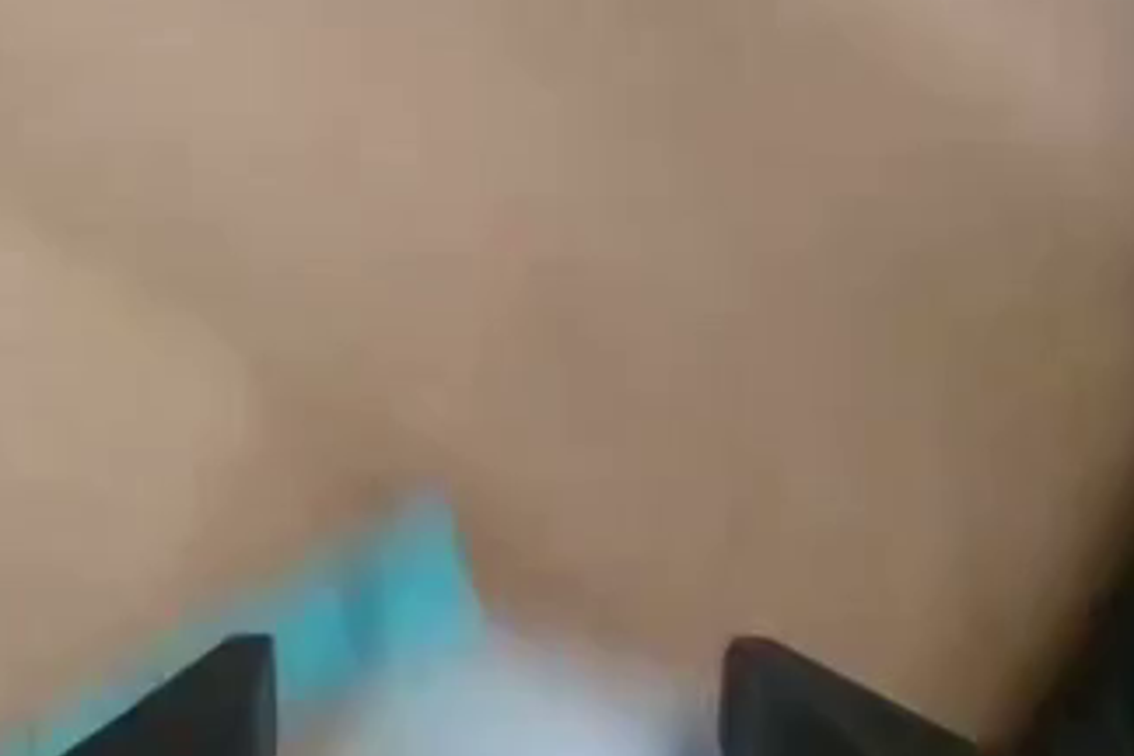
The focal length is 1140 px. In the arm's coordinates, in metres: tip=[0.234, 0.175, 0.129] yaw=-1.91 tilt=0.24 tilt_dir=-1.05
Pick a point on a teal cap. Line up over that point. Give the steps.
Teal cap: at (404, 589)
Spot straight below the gripper: (362, 458)
Gap right in the picture ≈ 0.009 m
Gap up in the picture ≈ -0.028 m
Picture right, in the arm's axes = (cos(yaw), sin(yaw)) = (cos(-1.91), sin(-1.91)) = (-0.333, -0.943)
Picture up, in the arm's axes = (-sin(yaw), cos(yaw)) = (0.943, -0.333)
Move = gap right * picture right + gap up * picture up = 0.009 * (-0.333, -0.943) + (-0.028) * (0.943, -0.333) = (-0.029, 0.001) m
Goal = tip + move = (0.234, 0.175) + (-0.029, 0.001) = (0.205, 0.176) m
Length of the move = sqrt((-0.029)^2 + 0.001^2) = 0.029 m
Lined up to begin with (within 0.02 m)? 0.029 >= 0.02, so no
